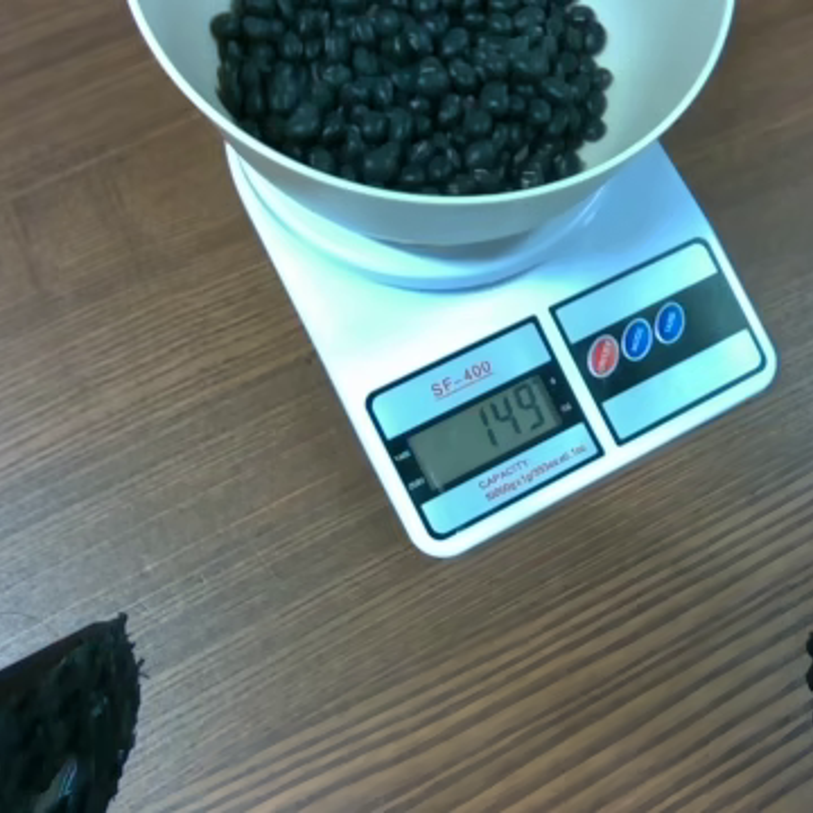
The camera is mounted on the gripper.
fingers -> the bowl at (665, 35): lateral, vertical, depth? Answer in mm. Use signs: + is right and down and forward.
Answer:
[55, -77, 191]
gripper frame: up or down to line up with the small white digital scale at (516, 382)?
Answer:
down
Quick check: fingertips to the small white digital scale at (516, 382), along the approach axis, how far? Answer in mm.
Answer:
164
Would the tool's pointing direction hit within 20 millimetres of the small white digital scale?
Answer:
no
